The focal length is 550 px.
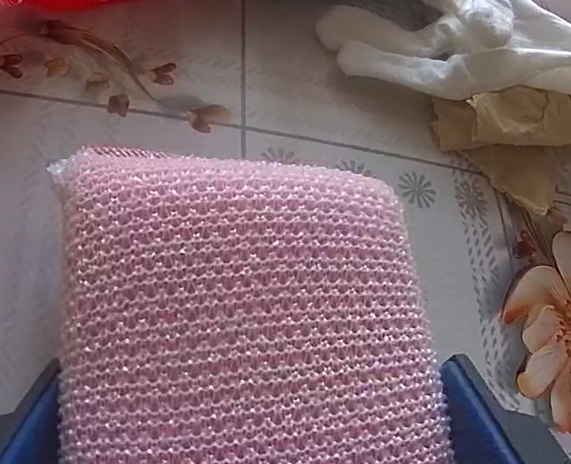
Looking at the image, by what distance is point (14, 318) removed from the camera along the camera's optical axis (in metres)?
0.121

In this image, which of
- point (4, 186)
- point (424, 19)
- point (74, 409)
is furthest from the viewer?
point (424, 19)

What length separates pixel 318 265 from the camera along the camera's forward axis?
11.3 cm

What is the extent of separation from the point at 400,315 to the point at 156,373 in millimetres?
52

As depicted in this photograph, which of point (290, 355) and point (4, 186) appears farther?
point (4, 186)

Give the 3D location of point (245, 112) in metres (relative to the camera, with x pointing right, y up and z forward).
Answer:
(-0.013, 0.039, 0.175)

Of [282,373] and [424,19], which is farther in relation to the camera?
[424,19]

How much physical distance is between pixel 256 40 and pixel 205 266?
0.116 meters

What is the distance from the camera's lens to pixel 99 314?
97mm

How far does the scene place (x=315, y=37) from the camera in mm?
205

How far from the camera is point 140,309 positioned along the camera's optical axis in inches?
3.92

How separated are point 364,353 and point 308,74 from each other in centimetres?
11.9

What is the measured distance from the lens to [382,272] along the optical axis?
117 mm

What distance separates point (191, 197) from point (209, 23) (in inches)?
4.09

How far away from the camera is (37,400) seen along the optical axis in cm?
9.1

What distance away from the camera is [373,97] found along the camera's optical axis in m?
0.200

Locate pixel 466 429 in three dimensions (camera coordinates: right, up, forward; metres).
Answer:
(0.036, -0.039, 0.099)

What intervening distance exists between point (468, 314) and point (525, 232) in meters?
0.051

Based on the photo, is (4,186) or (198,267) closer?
(198,267)

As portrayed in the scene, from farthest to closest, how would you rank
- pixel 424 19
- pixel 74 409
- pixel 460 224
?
pixel 424 19 > pixel 460 224 > pixel 74 409

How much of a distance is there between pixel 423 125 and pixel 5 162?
149 millimetres

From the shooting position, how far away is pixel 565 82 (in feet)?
0.630

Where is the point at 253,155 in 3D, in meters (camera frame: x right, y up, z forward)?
(-0.010, 0.024, 0.169)
